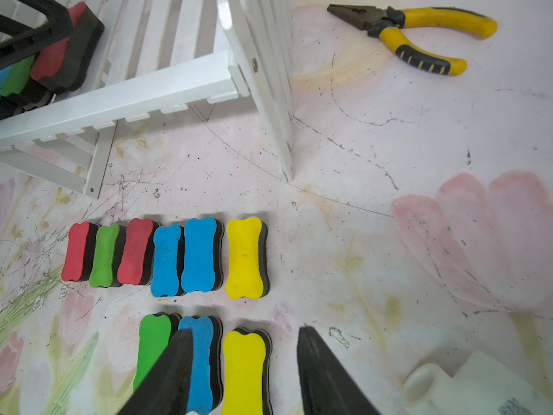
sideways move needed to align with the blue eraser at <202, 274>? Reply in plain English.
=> 4.1 cm left to line up with the blue eraser at <202, 274>.
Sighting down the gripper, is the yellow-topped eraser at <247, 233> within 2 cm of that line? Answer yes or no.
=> no
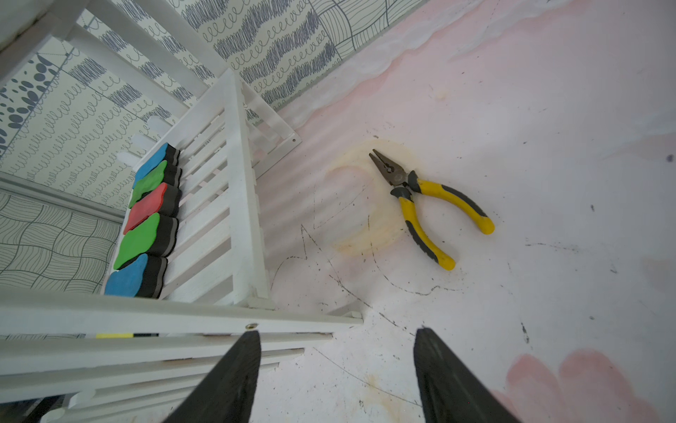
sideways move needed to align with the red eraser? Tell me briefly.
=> 18.1 cm left to line up with the red eraser.
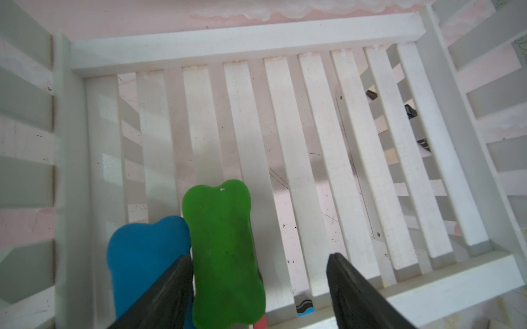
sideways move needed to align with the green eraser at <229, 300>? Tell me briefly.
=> 1.6 cm left to line up with the green eraser.
